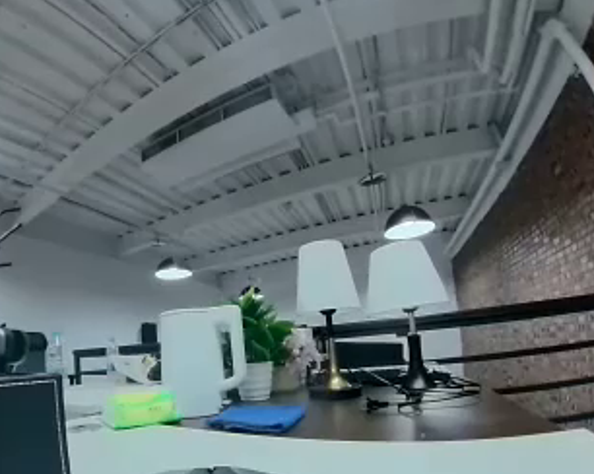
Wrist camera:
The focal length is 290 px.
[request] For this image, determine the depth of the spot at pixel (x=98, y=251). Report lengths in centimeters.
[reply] I'd estimate 420.1 centimeters.
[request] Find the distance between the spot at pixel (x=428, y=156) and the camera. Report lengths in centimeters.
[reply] Approximately 367.3 centimeters.
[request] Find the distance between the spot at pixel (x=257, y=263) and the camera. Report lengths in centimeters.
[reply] 535.7 centimeters or so.
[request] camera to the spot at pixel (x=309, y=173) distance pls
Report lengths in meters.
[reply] Depth: 4.072 meters.
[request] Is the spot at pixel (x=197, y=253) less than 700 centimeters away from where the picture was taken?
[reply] yes
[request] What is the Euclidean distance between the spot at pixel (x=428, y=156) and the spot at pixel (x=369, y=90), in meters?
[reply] Roughly 1.228 meters.
